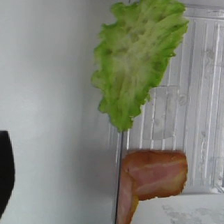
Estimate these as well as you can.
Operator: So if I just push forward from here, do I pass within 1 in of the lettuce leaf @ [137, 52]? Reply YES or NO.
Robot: YES
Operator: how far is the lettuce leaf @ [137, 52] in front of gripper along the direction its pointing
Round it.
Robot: Roughly 0.15 m ahead of the tips.
